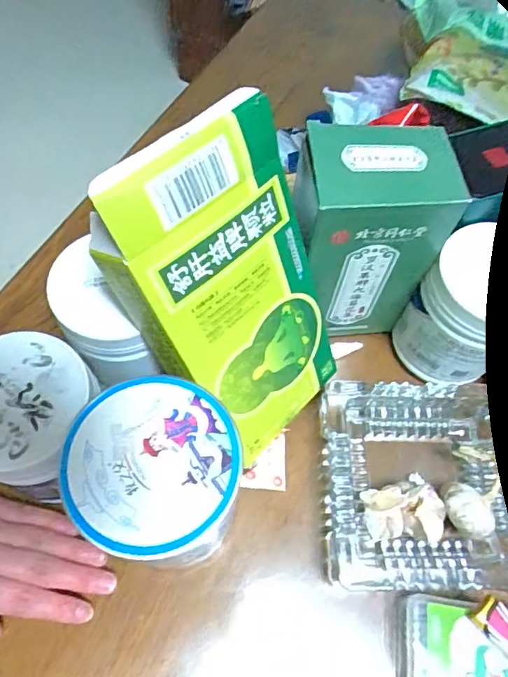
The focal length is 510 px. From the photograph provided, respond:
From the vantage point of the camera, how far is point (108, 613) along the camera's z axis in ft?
1.184

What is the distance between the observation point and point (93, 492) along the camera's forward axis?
0.268 metres

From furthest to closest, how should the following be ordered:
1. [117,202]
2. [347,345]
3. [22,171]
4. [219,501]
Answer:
[22,171]
[347,345]
[219,501]
[117,202]

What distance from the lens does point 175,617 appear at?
36.3 cm

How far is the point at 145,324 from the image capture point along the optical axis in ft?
1.002

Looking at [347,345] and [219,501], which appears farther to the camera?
[347,345]

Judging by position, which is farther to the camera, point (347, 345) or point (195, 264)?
point (347, 345)

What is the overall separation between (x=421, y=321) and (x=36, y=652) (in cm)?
36.1

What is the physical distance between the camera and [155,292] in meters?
0.279

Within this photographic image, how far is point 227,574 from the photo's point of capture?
37.5 centimetres

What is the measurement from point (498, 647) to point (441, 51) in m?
0.486

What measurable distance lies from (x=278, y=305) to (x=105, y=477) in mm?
153

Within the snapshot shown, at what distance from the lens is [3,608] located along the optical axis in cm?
33.1

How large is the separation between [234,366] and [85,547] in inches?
6.78

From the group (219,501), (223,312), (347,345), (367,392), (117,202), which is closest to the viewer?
(117,202)

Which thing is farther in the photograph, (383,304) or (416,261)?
(383,304)

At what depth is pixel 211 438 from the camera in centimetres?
28.5

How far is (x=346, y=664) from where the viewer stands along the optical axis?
0.364 meters

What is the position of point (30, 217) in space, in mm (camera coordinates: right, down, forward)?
(-585, -316, 1342)

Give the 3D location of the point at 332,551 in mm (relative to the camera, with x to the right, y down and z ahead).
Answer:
(60, 161, 388)

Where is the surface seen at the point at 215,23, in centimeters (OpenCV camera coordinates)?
(-8.1, -66.6, 108.4)

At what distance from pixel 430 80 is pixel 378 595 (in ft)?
1.382

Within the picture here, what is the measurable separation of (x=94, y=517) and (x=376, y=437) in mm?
244
